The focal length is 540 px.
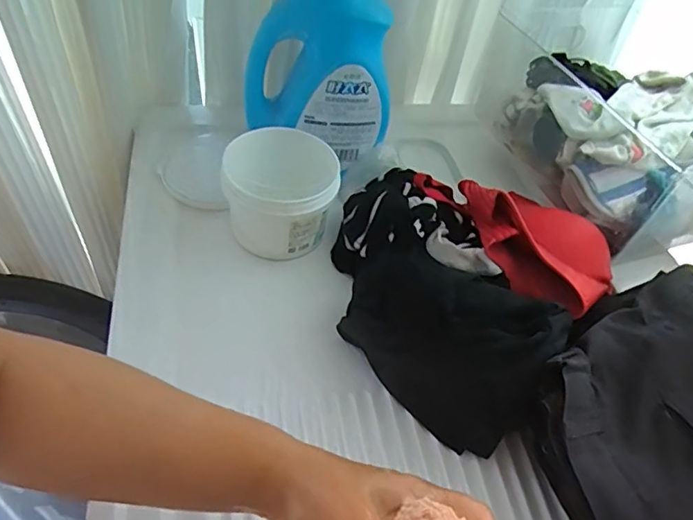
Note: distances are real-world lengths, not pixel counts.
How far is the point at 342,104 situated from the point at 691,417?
449 millimetres

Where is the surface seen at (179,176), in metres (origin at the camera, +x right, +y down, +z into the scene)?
(-0.253, -0.127, 0.816)

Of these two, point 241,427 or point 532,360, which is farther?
point 532,360

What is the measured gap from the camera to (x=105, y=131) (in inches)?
27.01

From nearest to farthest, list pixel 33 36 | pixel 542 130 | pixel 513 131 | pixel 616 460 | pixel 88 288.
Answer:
pixel 616 460 < pixel 33 36 < pixel 542 130 < pixel 513 131 < pixel 88 288

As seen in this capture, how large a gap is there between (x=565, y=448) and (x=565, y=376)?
0.179ft

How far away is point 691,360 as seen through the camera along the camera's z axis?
0.454 metres

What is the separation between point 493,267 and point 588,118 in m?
0.245

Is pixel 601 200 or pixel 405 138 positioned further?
pixel 405 138

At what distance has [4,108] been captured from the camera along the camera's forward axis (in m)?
0.609

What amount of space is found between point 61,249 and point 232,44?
405 millimetres

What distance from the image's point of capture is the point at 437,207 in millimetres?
593

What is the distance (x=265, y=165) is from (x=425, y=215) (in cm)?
17.9

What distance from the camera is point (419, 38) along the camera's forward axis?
0.753 m

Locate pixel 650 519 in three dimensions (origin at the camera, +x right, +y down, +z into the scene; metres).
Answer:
(0.218, 0.186, 0.388)

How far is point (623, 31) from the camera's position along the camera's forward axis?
2.544 ft

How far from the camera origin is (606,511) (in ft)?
1.300

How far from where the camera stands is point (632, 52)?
793 mm

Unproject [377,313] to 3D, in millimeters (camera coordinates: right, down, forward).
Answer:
(28, 48, 486)

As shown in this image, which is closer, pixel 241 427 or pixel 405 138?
pixel 241 427

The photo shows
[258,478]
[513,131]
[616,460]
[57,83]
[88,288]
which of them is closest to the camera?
[258,478]

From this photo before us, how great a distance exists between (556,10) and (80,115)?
66.3 centimetres

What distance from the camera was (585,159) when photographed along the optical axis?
59.9 cm
